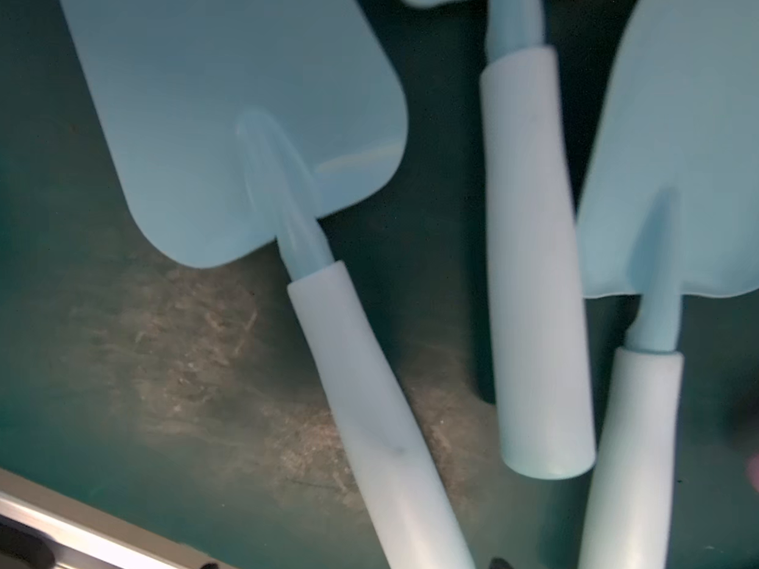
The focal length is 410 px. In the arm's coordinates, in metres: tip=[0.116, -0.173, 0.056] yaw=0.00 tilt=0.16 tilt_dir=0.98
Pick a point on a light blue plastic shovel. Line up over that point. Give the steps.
Light blue plastic shovel: at (753, 67)
Spot straight below the gripper: (349, 483)
Error right in the picture ≈ 0.101 m
Error up in the picture ≈ 0.101 m
Picture right, in the arm's axes = (cos(yaw), sin(yaw)) = (cos(0.00), sin(0.00)) = (1.000, 0.000)
Picture up, in the arm's axes = (-sin(yaw), cos(yaw)) = (0.000, 1.000)
Move = error right * picture right + error up * picture up = 0.101 * (1.000, 0.000) + 0.101 * (0.000, 1.000) = (0.101, 0.101) m
Goal = tip + move = (0.116, -0.173) + (0.101, 0.101) = (0.217, -0.072) m
Distance to move = sqrt(0.101^2 + 0.101^2) = 0.143 m
Lined up already (within 0.02 m)? 0.143 >= 0.02, so no
